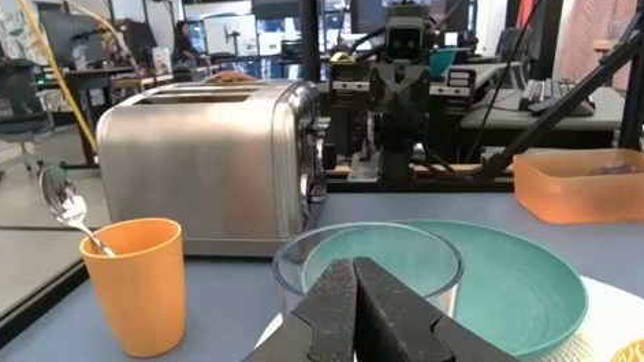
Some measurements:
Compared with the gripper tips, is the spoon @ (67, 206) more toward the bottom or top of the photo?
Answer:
top
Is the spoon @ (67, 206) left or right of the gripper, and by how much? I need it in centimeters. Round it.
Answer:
21 centimeters left
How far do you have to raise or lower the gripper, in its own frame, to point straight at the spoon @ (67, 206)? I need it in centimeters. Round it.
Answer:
7 centimeters down
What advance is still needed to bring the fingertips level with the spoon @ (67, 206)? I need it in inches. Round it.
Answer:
9 inches
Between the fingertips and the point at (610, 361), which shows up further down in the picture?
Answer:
the point at (610, 361)
